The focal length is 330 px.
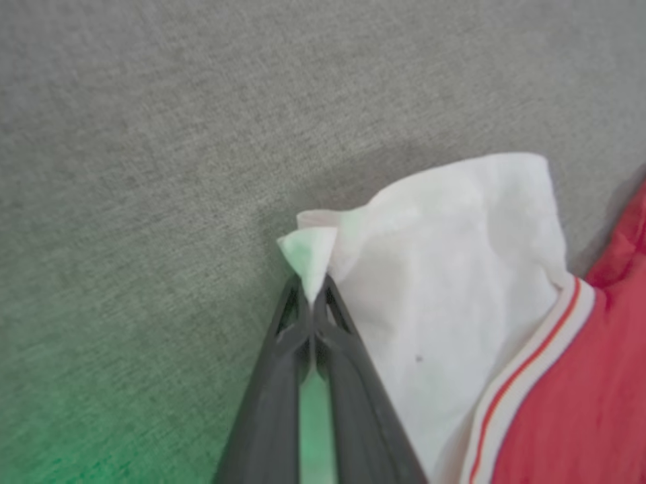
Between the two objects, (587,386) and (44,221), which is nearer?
(44,221)

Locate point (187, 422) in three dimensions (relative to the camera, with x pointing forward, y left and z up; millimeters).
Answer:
(101, 41, -55)

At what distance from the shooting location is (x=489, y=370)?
5.20 inches

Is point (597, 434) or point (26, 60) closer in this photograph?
point (26, 60)

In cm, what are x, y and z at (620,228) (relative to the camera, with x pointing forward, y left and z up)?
(18.7, -16.8, 0.7)

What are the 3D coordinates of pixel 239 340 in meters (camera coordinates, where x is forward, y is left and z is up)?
(0.107, 0.027, -0.031)

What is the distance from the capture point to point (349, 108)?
12.6 centimetres

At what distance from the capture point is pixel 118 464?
0.311ft

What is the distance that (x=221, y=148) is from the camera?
0.11m

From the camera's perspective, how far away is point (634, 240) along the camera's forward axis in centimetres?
17.8

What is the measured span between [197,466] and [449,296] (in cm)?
10.2

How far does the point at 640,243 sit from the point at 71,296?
10.13 inches

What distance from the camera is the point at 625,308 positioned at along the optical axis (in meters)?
0.17

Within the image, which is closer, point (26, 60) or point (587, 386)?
point (26, 60)

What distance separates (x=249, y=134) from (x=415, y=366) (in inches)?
3.88

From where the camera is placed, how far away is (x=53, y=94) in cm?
9.1

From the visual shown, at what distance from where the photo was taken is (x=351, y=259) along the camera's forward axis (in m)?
0.11

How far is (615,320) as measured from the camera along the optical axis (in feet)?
0.54

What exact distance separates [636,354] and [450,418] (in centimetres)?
12.8

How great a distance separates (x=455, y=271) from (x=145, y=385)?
0.363ft

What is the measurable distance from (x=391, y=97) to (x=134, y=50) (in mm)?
94
